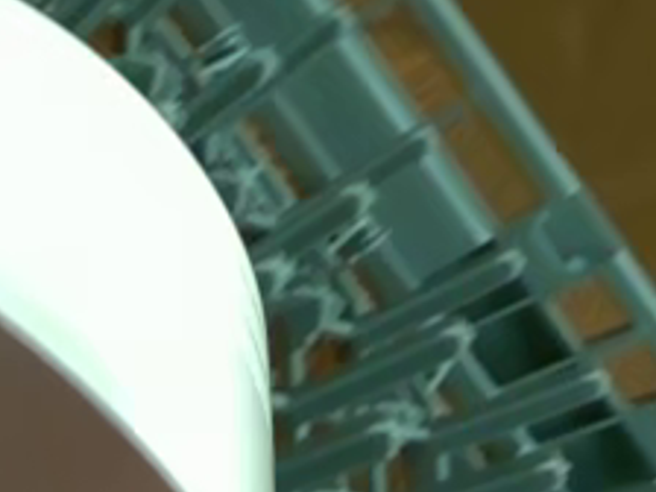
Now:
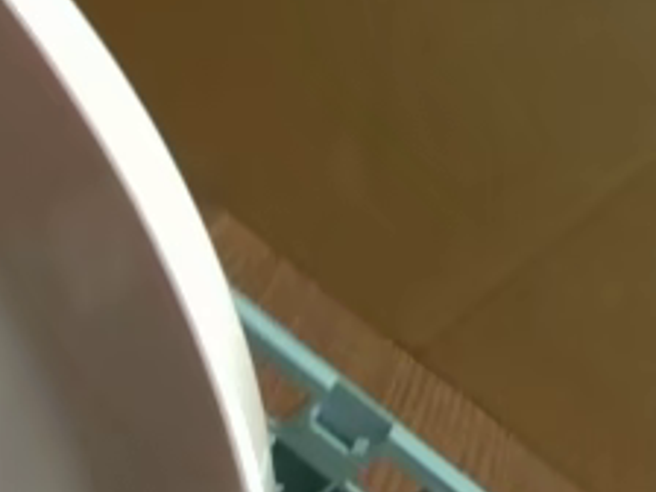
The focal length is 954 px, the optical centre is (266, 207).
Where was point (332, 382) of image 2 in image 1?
[575, 193]
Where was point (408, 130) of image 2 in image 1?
[654, 8]
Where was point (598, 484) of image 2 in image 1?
out of view
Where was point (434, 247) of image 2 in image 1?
[636, 135]
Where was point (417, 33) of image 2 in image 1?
out of view
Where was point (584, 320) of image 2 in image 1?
out of view
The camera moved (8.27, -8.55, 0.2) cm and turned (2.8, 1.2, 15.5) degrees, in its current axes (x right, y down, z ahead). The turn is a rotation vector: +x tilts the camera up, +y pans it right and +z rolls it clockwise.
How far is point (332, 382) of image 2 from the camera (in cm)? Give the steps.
In image 1: (575, 193)
Lens distortion: small
With the camera's turn undone = (575, 193) rotated by (-2.8, -1.2, -15.5) degrees = (544, 160)
Disparity in y = 160 - 382 = -222 px
Pixels from centre = 160 - 207 = -47 px
Depth = (focal length · move down - pixels from centre · move ahead) / disparity = (954 · (-8.55) - (-47) · 0.2) / (-222) = (-8156.7 - (-9.4)) / (-222) = -8147.3 / (-222) = 36.7 cm
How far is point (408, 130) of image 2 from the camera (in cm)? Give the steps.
In image 1: (654, 8)
Lens distortion: small
With the camera's turn undone = (654, 8) rotated by (-2.8, -1.2, -15.5) degrees = (567, -35)
Disparity in y = -35 - 130 = -165 px
Pixels from centre = -35 - 207 = -242 px
Depth = (focal length · move down - pixels from centre · move ahead) / disparity = (954 · (-8.55) - (-242) · 0.2) / (-165) = (-8156.7 - (-48.4)) / (-165) = -8108.3 / (-165) = 49.1 cm
